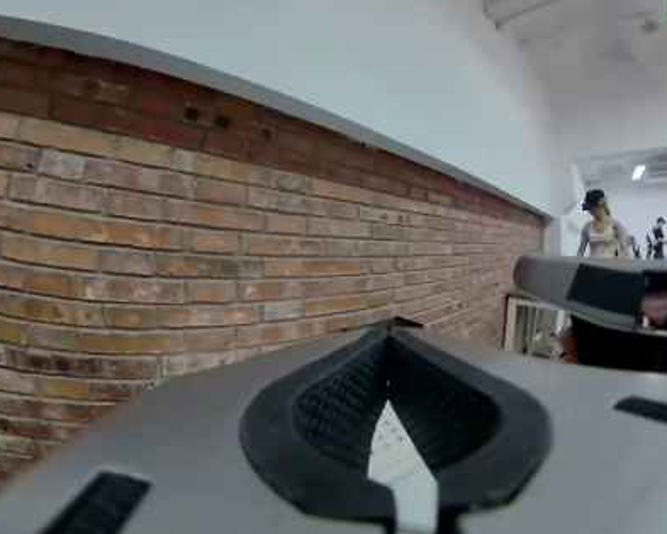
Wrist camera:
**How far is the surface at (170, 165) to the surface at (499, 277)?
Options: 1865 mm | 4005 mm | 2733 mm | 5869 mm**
1865 mm

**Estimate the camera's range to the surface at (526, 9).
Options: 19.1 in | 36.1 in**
36.1 in

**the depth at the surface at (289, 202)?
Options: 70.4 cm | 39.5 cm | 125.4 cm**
70.4 cm

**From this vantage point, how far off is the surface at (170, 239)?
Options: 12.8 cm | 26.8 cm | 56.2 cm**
56.2 cm

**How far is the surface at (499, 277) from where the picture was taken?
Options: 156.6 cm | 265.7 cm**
156.6 cm

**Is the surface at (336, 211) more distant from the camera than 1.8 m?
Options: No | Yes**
No

